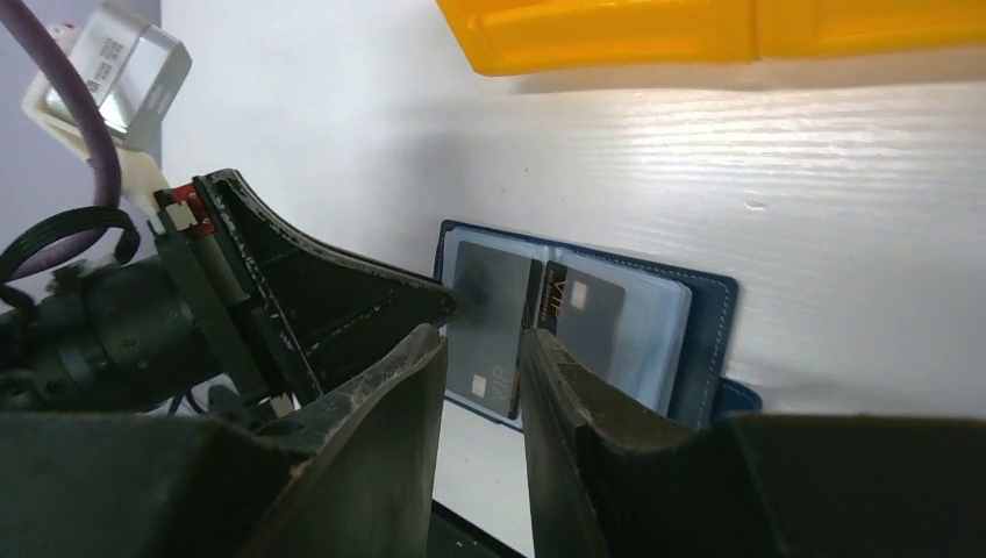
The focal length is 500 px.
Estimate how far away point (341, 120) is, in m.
0.339
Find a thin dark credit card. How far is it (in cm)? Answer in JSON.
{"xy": [498, 276], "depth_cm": 26.3}
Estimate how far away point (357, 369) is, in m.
0.218
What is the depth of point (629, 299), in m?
0.210
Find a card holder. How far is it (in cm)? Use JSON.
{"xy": [707, 395], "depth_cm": 20.4}
